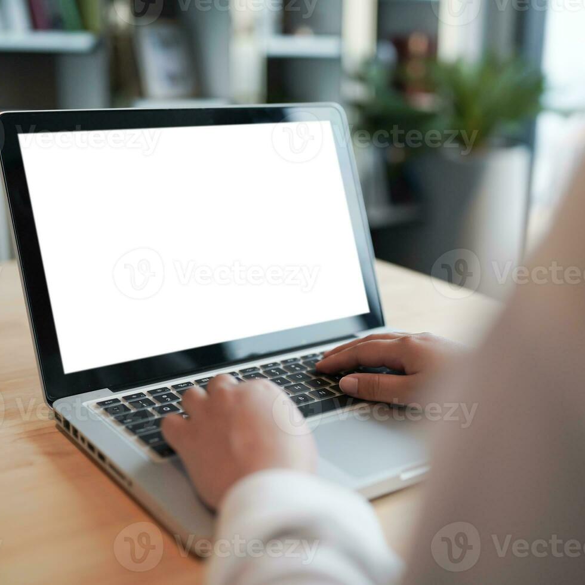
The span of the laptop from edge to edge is 32.6cm.
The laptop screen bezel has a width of 28.6cm.
